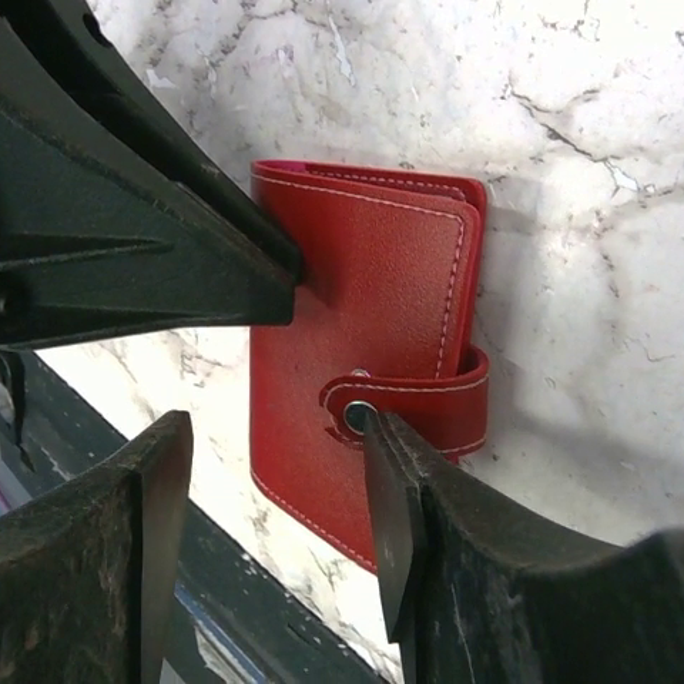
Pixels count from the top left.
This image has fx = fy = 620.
### Can you confirm the card holder seen at (372, 352) lies to the right of the end effector?
1. Yes
2. No
1

